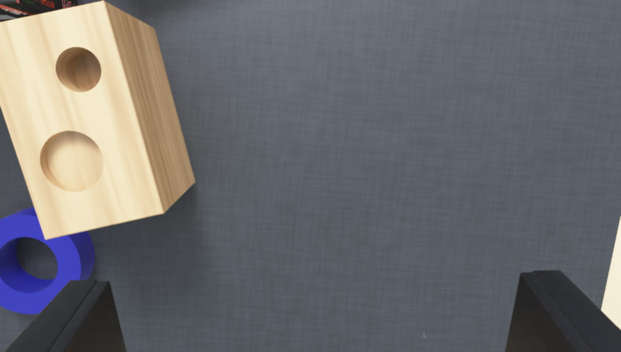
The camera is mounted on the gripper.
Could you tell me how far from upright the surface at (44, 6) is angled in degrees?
0
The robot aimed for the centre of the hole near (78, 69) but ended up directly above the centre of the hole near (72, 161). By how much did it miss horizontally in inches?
1.5
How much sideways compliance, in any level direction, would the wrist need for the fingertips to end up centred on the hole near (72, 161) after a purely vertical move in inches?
3.6
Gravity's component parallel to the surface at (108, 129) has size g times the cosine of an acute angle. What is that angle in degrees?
90
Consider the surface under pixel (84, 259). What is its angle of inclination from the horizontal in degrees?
90
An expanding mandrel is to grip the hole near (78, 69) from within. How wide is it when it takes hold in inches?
0.7
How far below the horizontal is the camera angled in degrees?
79
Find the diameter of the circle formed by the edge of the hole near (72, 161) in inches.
1.0
